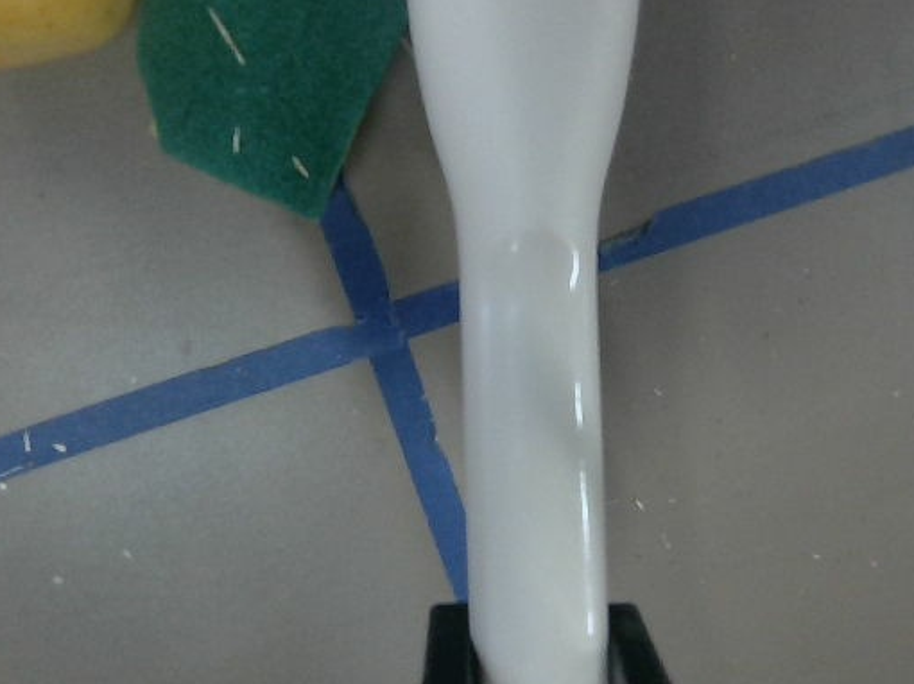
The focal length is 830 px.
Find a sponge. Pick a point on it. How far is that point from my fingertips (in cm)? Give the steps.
Where the fingertips would meet: at (533, 656), depth: about 16.0 cm
Sponge: at (275, 24), depth: about 17.1 cm
Ahead = object depth - fingertip depth = 17.1 - 16.0 = 1.1 cm
Right of the fingertips: about -5.2 cm
Down from the fingertips: about -12.6 cm
Distance = sqrt(ahead^2 + right^2 + down^2) = sqrt(1.1^2 + (-5.2)^2 + (-12.6)^2) = 13.7 cm
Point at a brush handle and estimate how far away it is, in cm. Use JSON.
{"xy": [522, 9], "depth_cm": 13.1}
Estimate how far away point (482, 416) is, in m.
0.138
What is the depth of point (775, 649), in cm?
24.0
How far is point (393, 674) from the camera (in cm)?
22.1
